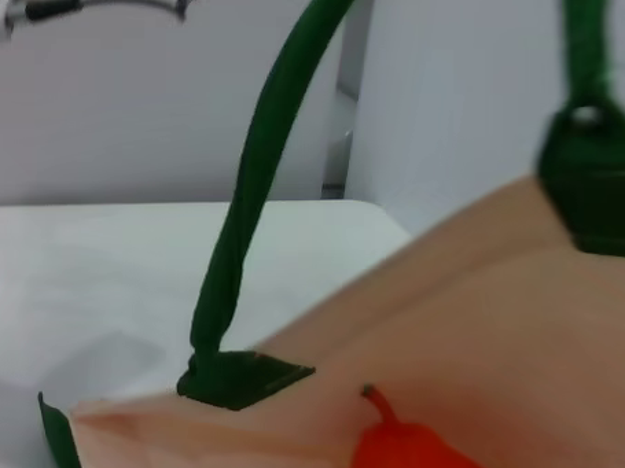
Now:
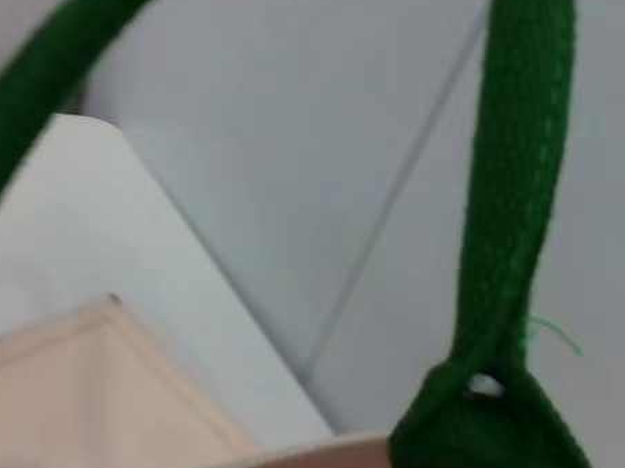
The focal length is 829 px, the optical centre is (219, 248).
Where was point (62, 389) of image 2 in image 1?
hidden
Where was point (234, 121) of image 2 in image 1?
[484, 175]
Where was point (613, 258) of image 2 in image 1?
out of view
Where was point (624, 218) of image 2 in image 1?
out of view
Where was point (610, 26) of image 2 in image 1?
out of view
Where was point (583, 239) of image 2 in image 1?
out of view
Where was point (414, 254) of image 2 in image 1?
out of view
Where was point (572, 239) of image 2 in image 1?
out of view
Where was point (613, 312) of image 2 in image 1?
out of view
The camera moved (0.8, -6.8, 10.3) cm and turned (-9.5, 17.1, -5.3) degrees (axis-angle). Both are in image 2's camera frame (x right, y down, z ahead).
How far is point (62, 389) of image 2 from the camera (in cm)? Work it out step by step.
Same point in image 1: hidden, so can't triangulate
Depth ≈ 40.6 cm
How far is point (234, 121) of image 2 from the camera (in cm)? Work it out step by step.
Same point in image 1: (484, 175)
Lens distortion: small
Without the rotation = (484, 175) rotated by (9.5, -17.1, 5.3) degrees = (243, 53)
Parallax in y = 53 - 121 = -68 px
Pixels from centre = 53 - 248 = -195 px
Depth = (focal length × move down - pixels from centre × move ahead) / parallax = (829 × (-6.8) - (-195) × 10.3) / (-68) = (-5637.2 - (-2008.5)) / (-68) = -3628.7 / (-68) = 53.4 cm
